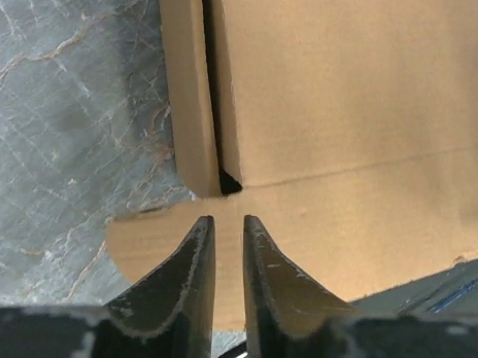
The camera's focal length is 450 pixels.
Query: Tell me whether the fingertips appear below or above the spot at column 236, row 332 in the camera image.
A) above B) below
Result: A
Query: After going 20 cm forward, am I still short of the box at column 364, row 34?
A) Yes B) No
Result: B
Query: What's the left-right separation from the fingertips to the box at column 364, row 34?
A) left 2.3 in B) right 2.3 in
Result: B
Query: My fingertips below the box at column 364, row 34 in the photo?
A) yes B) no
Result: A
